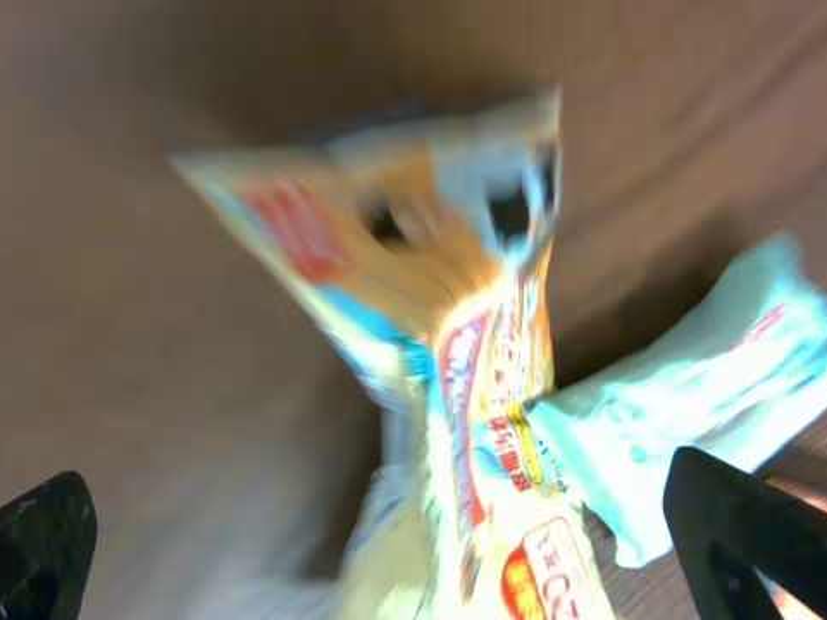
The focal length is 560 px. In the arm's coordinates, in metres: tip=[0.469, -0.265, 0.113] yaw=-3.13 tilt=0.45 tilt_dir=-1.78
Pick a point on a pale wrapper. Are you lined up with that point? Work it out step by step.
Pale wrapper: at (715, 396)
Going straight down, the gripper lands at: (333, 401)
Gap right in the picture ≈ 0.133 m
Gap up in the picture ≈ 0.005 m
Picture right, in the arm's axes = (cos(yaw), sin(yaw)) = (cos(-3.13), sin(-3.13)) = (-1.000, -0.012)
Picture up, in the arm's axes = (-sin(yaw), cos(yaw)) = (0.012, -1.000)
Move = gap right × picture right + gap up × picture up = 0.133 × (-1.000, -0.012) + 0.005 × (0.012, -1.000) = (-0.133, -0.007) m
Goal = tip + move = (0.469, -0.265) + (-0.133, -0.007) = (0.336, -0.272) m
Length of the move = √((-0.133)² + (-0.007)²) = 0.133 m
Lined up (within 0.02 m)? 0.133 ≥ 0.02, so no
